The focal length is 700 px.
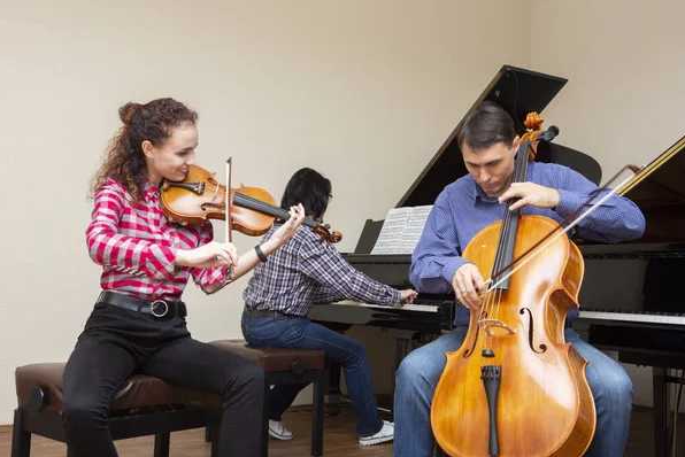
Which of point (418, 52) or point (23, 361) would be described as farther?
point (418, 52)

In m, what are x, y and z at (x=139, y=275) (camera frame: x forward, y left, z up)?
(1.97, 0.57, -0.13)

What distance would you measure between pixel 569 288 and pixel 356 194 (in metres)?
2.71

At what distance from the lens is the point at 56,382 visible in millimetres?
1929

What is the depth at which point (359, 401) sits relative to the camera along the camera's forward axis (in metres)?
3.18

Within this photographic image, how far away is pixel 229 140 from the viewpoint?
391 cm

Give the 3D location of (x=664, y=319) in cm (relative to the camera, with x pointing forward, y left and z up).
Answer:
(212, -97, -28)

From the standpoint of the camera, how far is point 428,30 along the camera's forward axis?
473 centimetres

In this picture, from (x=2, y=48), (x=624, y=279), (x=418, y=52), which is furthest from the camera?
(x=418, y=52)

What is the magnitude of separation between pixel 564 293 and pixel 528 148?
0.47 metres

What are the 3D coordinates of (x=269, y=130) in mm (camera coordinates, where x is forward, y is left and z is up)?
(4043, 419, 564)

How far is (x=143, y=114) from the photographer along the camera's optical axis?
208cm

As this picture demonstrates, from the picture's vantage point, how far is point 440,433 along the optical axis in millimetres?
1622

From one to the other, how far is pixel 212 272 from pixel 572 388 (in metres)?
1.13

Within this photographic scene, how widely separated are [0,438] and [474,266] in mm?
2446

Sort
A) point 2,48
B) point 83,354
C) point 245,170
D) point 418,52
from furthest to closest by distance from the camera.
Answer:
point 418,52
point 245,170
point 2,48
point 83,354

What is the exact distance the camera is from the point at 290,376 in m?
2.83

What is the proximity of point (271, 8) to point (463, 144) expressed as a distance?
2.48m

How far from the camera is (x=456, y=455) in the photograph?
5.18ft

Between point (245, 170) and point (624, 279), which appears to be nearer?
point (624, 279)

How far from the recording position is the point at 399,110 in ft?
15.0

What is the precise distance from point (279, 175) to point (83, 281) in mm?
1231

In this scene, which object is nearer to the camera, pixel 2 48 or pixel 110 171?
pixel 110 171
